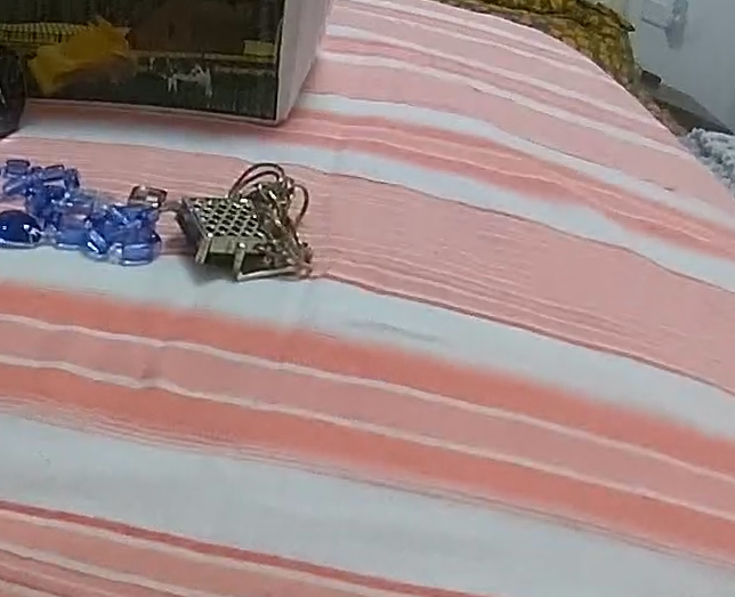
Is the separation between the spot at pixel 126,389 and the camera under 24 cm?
Yes
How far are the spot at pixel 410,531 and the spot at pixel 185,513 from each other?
50 mm
